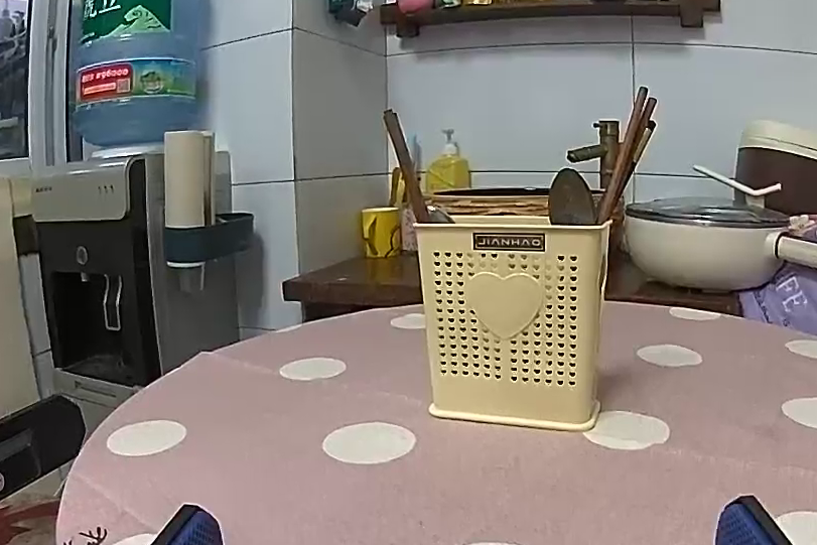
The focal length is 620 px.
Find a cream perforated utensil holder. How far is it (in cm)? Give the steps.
Location: (513, 289)
Edges: (425, 315), (599, 326)
Apparent span = sqrt((599 - 425)^2 + (326 - 315)^2) = 174 px
Real span ≈ 13.2 cm
Depth = focal length * real span / apparent span = 620 * 13.2 / 174 = 47.0 cm
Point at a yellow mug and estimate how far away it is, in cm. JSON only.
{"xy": [384, 221], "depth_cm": 132.1}
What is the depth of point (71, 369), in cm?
106.0
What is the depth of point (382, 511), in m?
0.357
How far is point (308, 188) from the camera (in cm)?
116.0
